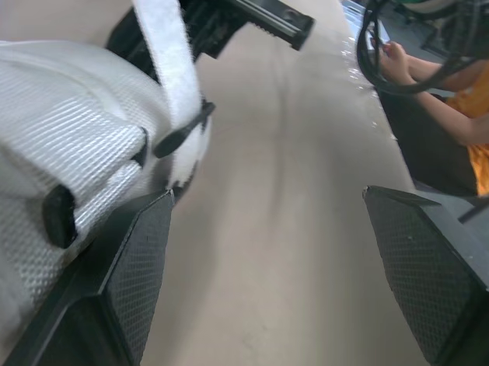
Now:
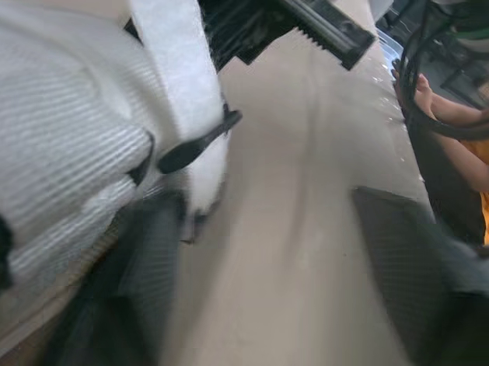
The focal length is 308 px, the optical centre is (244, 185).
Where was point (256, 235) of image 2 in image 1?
[243, 203]
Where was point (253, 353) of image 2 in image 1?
[252, 294]
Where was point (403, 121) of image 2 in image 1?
[373, 88]
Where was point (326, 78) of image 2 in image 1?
[293, 59]
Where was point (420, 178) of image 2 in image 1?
[392, 137]
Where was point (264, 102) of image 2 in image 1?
[237, 89]
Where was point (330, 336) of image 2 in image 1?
[317, 275]
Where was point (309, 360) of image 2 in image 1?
[300, 296]
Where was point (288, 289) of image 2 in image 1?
[277, 243]
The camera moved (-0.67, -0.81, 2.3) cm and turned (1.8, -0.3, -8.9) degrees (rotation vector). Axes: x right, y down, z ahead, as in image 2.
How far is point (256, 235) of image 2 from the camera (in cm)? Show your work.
Same point in image 1: (243, 203)
Lens distortion: small
With the camera's turn undone = (243, 203) rotated by (-1.8, 0.3, 8.9) degrees = (241, 212)
Disparity in y = 212 - 235 = -23 px
Pixels from centre = 212 - 185 = 27 px
Depth = (focal length * move down - pixels from centre * move ahead) / disparity = (308 * (-0.81) - 27 * 2.3) / (-23) = (-249.48 - 62.1) / (-23) = -311.58 / (-23) = 13.5 cm
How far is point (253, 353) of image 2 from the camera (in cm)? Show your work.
Same point in image 1: (252, 294)
Lens distortion: small
With the camera's turn undone = (252, 294) rotated by (-1.8, 0.3, 8.9) degrees = (236, 305)
Disparity in y = 305 - 353 = -48 px
Pixels from centre = 305 - 185 = 120 px
Depth = (focal length * move down - pixels from centre * move ahead) / disparity = (308 * (-0.81) - 120 * 2.3) / (-48) = (-249.48 - 276) / (-48) = -525.48 / (-48) = 10.9 cm
